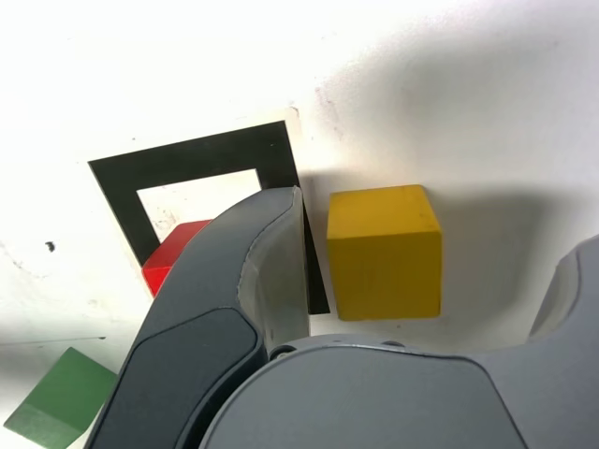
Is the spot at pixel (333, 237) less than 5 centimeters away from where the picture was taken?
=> no
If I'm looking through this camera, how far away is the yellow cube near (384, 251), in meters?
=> I'd estimate 0.126 meters.
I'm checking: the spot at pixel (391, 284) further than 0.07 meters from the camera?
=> yes
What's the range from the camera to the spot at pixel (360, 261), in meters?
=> It's roughly 0.129 meters from the lens.
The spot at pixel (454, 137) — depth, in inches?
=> Depth: 5.8 inches.
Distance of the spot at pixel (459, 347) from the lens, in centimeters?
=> It's about 20.2 centimeters away.
